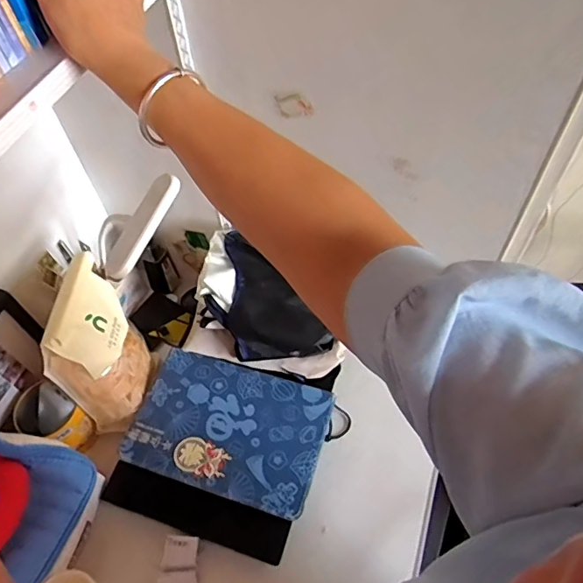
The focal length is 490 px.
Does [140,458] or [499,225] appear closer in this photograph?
[499,225]

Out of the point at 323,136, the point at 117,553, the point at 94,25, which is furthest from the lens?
the point at 117,553

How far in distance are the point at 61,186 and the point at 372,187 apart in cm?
44.5

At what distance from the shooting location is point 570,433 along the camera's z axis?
0.222 metres

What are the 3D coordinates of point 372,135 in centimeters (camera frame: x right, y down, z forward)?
(8.8, -17.0, 53.6)

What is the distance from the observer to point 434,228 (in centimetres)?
59.7

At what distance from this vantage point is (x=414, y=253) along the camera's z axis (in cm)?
29.9

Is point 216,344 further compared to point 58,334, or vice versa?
point 216,344

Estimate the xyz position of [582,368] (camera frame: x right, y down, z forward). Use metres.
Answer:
(0.142, 0.038, 0.242)

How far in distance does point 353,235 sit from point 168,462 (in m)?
0.487

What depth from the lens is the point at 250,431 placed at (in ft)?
2.270

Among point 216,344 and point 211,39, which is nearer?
point 211,39

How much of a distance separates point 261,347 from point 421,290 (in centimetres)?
43.9

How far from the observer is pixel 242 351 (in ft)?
2.308

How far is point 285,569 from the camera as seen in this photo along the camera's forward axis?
621mm

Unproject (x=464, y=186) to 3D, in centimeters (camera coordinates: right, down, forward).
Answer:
(19.0, -11.5, 54.2)

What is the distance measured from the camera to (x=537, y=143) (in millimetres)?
476

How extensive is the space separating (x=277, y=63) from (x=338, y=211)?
261 millimetres

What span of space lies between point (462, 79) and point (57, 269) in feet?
1.941

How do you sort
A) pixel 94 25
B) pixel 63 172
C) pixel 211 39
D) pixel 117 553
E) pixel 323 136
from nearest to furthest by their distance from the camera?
pixel 94 25, pixel 211 39, pixel 323 136, pixel 117 553, pixel 63 172

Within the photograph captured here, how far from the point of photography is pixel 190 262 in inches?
32.90

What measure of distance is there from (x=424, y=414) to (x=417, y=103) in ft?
1.126

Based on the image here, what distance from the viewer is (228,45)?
0.502 m
